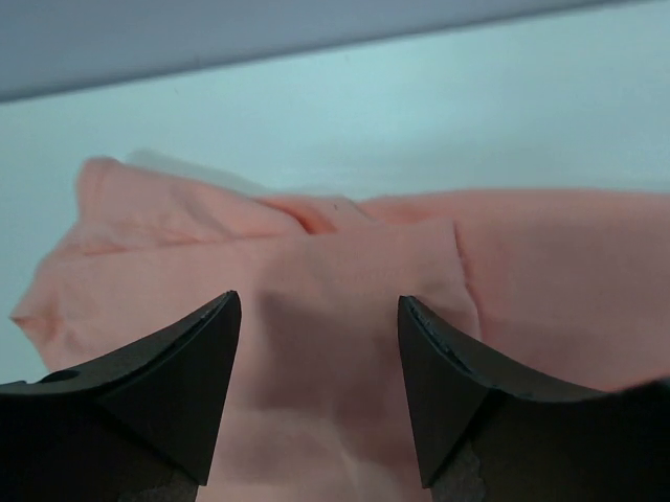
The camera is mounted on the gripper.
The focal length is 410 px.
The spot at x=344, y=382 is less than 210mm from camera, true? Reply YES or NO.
YES
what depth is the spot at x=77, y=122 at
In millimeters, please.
225
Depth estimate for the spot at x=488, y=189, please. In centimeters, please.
15.7
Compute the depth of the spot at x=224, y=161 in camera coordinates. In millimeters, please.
197
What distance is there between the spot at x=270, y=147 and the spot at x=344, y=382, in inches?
4.3
